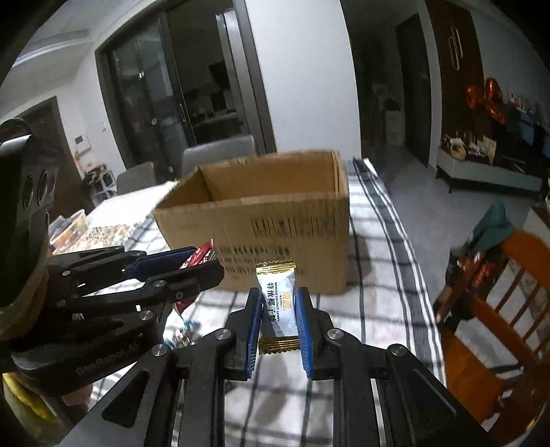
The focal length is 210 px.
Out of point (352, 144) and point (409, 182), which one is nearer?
point (352, 144)

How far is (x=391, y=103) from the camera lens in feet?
8.409

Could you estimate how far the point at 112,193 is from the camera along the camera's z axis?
5.672ft

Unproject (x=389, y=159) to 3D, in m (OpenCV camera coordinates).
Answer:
(1.497, -1.051, 2.442)

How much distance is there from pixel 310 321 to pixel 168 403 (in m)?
0.068

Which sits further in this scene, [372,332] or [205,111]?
[205,111]

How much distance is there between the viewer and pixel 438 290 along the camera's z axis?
946 millimetres

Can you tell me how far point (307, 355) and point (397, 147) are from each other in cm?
363.5

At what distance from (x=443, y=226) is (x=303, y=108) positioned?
1.374 meters

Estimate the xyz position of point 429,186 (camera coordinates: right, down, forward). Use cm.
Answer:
(159.7, -53.3, 177.9)

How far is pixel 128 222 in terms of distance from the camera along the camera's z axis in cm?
60.9

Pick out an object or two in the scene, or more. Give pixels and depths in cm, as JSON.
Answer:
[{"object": "cardboard box", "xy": [275, 220], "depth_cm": 20.3}]

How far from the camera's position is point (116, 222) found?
25.23 inches

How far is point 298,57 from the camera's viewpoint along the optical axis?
96.1cm

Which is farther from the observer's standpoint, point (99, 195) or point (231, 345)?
point (99, 195)

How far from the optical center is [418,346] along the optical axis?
186 millimetres

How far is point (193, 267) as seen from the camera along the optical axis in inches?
4.90

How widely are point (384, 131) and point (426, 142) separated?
3.072ft
